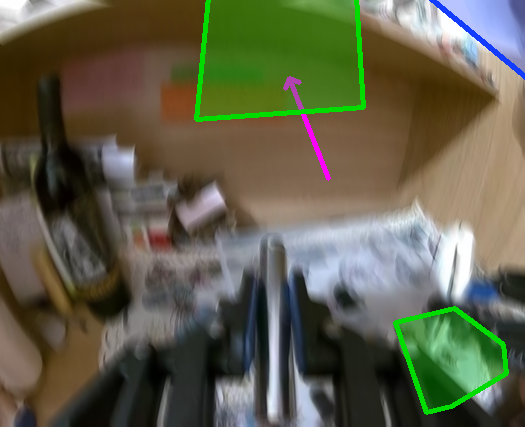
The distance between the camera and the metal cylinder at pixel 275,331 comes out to 3.7 inches.
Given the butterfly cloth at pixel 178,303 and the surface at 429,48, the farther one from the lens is the butterfly cloth at pixel 178,303.
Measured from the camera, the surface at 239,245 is 12.8 inches away.
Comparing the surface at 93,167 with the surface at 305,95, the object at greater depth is the surface at 305,95.
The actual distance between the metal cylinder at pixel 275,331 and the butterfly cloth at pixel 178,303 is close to 9.1 inches.
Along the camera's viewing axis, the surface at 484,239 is 12.5 inches out.
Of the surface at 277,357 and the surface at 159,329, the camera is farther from the surface at 159,329.
